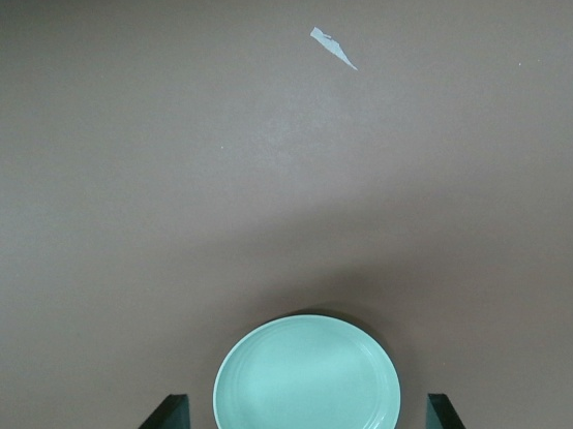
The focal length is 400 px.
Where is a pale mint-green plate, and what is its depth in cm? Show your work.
Pixel: (306, 389)
Edge pixels: (213, 398), (399, 398)
Size in the image = 399 - 213 = 186 px
True size ≈ 19.6 cm
Depth = focal length · true size / size in the image = 400 · 19.6 / 186 = 42.2 cm
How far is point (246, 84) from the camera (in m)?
0.381
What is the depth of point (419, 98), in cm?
39.0
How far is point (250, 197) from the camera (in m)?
0.402
